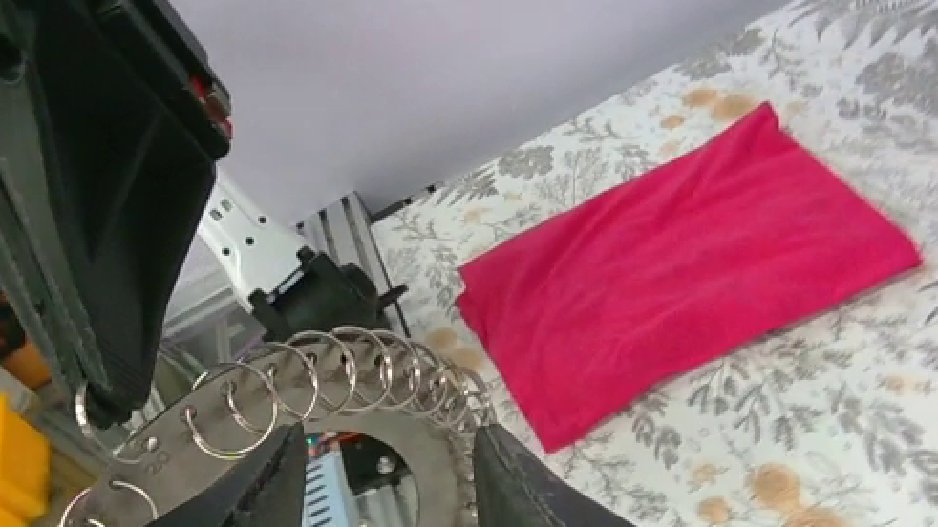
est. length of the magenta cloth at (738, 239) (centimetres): 29
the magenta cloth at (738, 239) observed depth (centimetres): 56
